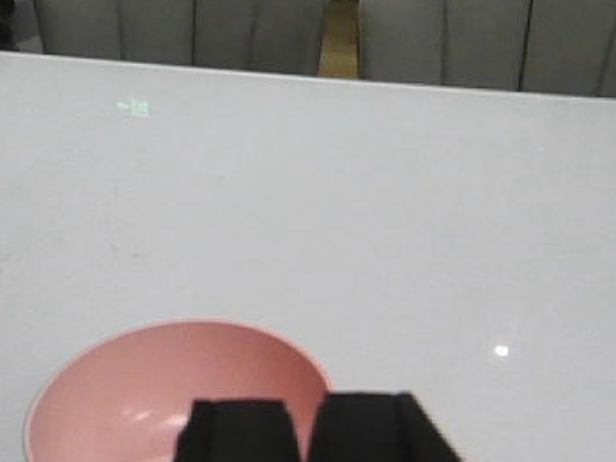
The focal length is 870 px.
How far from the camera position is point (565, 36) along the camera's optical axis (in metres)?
1.237

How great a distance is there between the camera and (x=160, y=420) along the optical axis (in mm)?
422

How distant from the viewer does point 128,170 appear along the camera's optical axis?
0.725 meters

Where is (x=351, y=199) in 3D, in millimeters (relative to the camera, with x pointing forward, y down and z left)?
(683, -25, -34)

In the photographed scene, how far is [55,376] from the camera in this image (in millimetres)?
389

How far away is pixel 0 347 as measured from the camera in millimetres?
510

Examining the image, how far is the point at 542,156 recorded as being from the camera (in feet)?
2.464

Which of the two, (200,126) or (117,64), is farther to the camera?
(117,64)

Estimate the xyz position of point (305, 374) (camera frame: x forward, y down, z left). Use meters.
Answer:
(0.407, 0.067, 0.001)

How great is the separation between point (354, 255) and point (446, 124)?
256mm

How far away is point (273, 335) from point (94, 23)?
3.513 ft

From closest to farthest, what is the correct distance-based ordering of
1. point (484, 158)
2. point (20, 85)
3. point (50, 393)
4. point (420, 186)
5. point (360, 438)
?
point (360, 438), point (50, 393), point (420, 186), point (484, 158), point (20, 85)

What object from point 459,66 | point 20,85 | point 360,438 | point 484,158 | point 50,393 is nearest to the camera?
point 360,438

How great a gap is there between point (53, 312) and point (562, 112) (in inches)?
20.67

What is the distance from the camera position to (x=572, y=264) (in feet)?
1.964

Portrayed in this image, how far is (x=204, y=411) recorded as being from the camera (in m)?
0.107

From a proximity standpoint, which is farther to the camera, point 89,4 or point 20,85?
point 89,4

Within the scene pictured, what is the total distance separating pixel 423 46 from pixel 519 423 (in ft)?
2.855

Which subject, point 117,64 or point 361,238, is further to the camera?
point 117,64

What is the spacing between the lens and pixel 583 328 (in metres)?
0.535

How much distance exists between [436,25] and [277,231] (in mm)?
710

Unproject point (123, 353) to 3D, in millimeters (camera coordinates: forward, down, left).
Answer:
(416, 58, 89)

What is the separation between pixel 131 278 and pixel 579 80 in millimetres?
864
